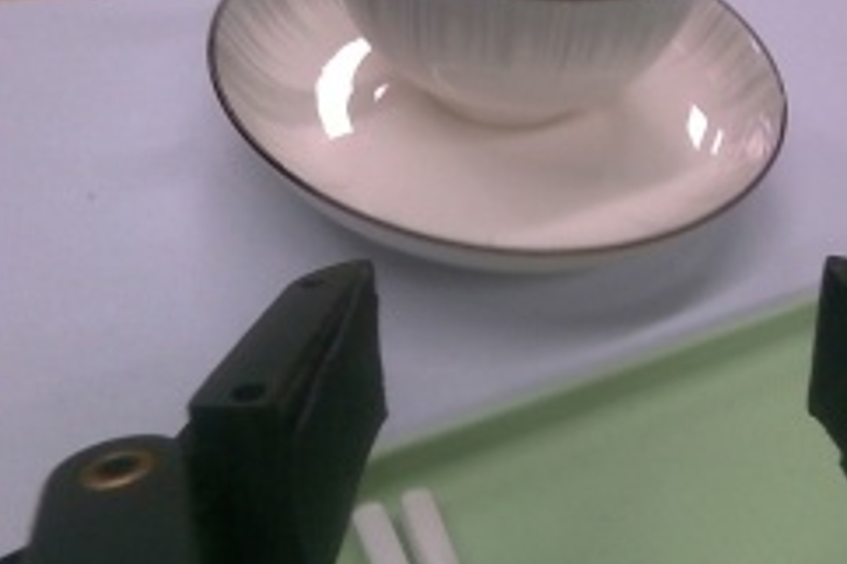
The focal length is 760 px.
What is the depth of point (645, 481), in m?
0.17
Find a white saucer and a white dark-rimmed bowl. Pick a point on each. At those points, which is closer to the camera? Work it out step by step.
White saucer: at (565, 194), depth ≈ 23.4 cm
White dark-rimmed bowl: at (523, 33), depth ≈ 19.0 cm
Depths: 19.0 < 23.4
Closer: white dark-rimmed bowl
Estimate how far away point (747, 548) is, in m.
0.17
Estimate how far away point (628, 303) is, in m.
0.22
